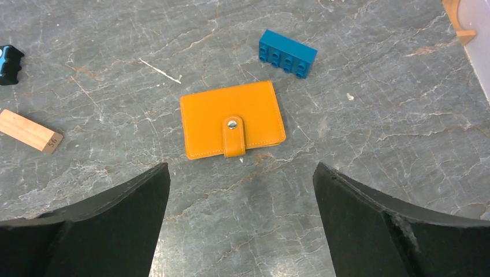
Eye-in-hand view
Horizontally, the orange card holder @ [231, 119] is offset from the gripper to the left.
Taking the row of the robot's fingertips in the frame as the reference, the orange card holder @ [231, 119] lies above it.
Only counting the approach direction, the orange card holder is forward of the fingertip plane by 10.0 cm.
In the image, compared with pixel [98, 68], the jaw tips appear lower.
